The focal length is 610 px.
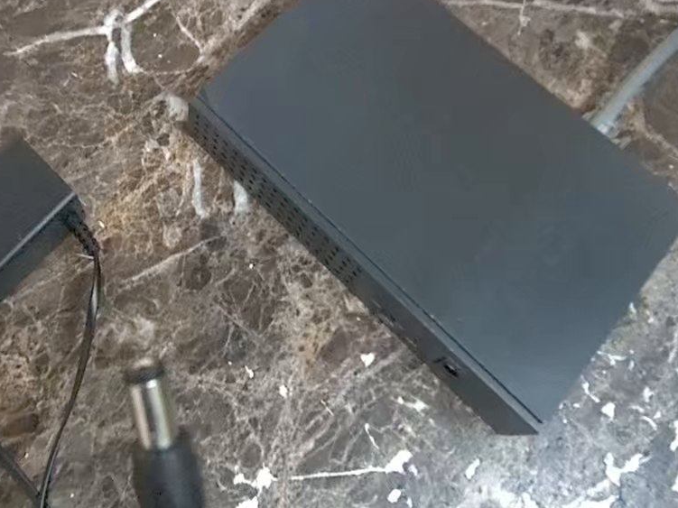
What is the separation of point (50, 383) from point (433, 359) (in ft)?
0.453

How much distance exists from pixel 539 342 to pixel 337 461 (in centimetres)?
7.8

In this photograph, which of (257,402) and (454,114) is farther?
(454,114)

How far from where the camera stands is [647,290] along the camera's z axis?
277 mm

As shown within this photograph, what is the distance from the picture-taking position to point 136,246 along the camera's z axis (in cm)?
22.5

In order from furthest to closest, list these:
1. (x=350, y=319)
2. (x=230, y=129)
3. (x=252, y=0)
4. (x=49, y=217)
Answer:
(x=252, y=0)
(x=350, y=319)
(x=230, y=129)
(x=49, y=217)

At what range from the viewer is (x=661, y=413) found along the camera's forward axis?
0.864 ft

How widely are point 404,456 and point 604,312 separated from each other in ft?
0.272

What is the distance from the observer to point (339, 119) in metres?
0.235

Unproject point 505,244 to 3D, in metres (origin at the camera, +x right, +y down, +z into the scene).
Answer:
(0.055, -0.004, 0.240)

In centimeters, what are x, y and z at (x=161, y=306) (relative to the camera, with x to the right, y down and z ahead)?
(-6.7, 1.9, 22.2)

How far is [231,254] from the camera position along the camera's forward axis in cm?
23.4

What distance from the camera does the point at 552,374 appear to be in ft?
0.753

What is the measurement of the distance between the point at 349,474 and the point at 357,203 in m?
0.089

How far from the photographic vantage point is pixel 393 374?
0.790ft

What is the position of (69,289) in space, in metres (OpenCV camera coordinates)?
(-0.101, 0.013, 0.214)

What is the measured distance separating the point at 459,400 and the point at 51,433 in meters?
0.148

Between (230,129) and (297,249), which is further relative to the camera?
(297,249)

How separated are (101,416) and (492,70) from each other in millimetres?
194

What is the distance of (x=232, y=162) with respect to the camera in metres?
0.232

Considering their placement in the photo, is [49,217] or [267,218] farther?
[267,218]

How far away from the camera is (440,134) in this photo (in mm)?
245

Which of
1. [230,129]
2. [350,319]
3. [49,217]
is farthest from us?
[350,319]
